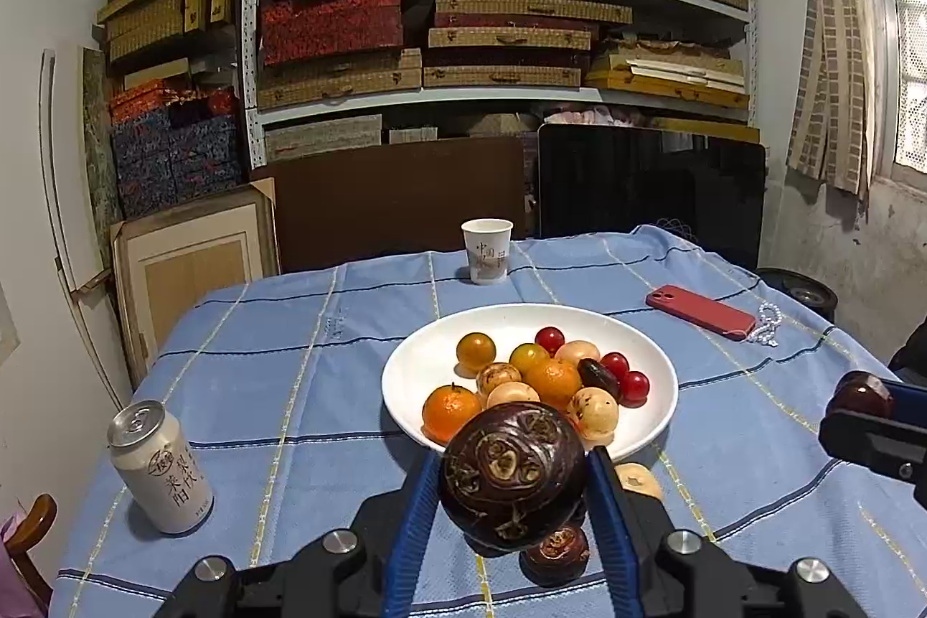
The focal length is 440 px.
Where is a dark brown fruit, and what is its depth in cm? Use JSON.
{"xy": [514, 465], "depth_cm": 10.9}
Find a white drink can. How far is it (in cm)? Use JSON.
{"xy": [151, 455], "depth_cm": 21.7}
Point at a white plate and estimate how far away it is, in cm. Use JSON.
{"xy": [422, 364], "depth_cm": 41.6}
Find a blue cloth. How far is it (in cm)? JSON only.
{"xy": [267, 374], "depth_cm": 43.1}
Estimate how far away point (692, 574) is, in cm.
6.8
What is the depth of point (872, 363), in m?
0.403
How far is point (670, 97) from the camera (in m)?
1.371
